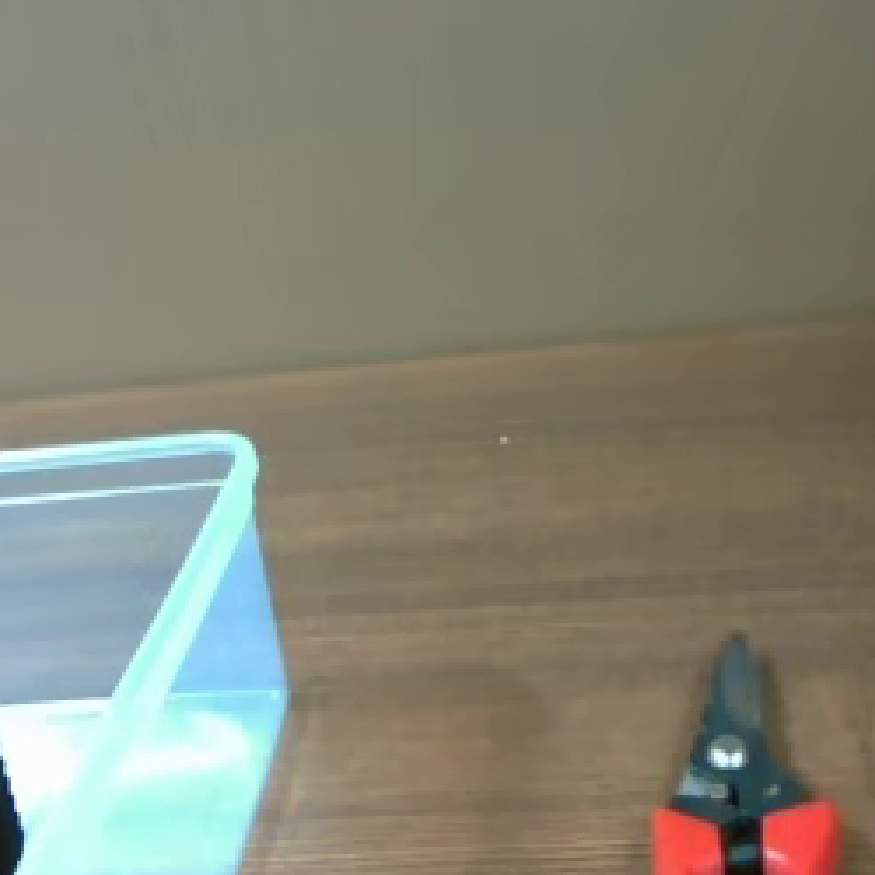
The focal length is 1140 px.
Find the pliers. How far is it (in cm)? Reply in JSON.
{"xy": [743, 827], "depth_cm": 30.4}
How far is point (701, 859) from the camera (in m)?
0.29
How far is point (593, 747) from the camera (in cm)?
35.5
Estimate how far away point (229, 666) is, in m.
0.33
